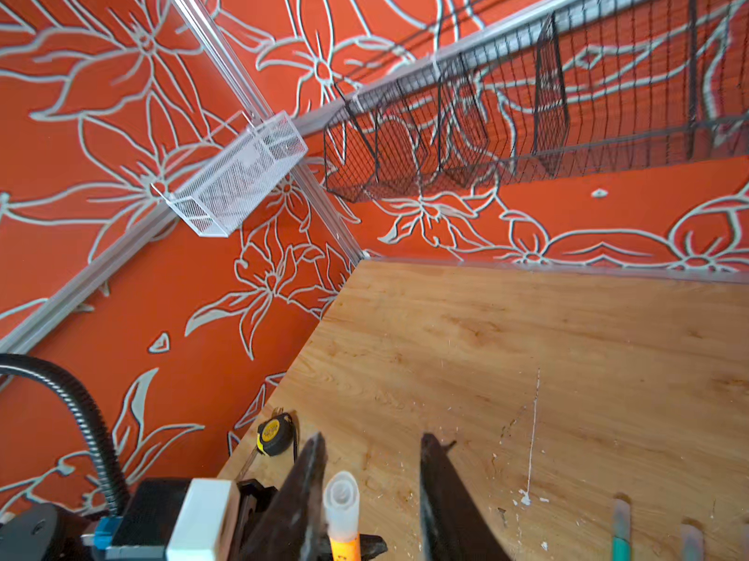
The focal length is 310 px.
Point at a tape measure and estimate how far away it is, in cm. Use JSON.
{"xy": [276, 433], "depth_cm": 62.0}
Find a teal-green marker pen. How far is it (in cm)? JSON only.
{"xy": [623, 509], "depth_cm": 34.5}
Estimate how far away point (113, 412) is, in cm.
57.6
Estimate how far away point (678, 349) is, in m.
0.419
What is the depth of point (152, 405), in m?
0.620
